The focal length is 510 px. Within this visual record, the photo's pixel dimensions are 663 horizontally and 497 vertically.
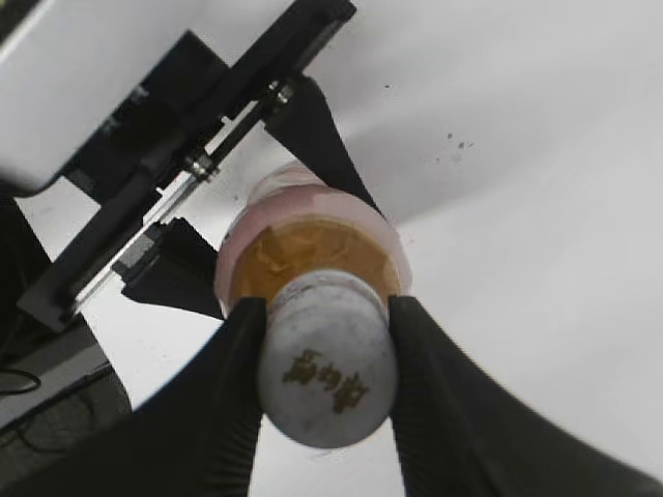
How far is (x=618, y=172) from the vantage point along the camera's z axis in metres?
0.329

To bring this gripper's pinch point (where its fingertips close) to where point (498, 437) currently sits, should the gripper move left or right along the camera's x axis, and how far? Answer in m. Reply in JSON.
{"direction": "right", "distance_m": 0.023}

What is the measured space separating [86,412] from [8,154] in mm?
1344

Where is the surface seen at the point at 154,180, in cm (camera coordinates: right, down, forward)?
(-5.7, -1.5, 16.2)

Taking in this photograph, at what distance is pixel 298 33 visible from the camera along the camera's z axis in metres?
0.181

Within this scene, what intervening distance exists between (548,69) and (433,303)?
163 mm

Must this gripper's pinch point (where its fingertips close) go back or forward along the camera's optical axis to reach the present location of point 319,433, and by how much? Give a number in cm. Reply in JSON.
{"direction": "back", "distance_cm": 1.8}

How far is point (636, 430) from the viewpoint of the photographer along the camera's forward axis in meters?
0.365

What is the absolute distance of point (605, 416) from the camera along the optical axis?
0.361m

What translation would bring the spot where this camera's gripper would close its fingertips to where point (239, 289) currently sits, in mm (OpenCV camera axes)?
(-26, -8, 26)

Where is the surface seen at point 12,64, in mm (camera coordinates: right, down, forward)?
(-60, -31, 96)

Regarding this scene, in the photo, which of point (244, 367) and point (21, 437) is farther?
point (21, 437)

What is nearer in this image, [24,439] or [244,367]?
[244,367]

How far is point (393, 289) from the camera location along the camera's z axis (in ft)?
0.480

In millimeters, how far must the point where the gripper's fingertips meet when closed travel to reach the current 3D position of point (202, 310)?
82

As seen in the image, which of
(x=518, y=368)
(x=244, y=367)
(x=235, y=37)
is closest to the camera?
(x=244, y=367)

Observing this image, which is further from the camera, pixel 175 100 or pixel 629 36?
pixel 629 36

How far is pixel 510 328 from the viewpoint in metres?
0.345

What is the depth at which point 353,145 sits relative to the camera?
31.7cm

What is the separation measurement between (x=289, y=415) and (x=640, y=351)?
338mm

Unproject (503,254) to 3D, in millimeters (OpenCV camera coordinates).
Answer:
(112, 17, 335)

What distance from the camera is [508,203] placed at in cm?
32.9

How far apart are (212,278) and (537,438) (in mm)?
141

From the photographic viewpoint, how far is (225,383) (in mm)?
83

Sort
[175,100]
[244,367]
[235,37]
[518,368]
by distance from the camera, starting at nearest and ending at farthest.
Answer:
[244,367] < [175,100] < [235,37] < [518,368]

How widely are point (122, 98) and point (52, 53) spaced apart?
14 mm

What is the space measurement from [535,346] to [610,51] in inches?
7.67
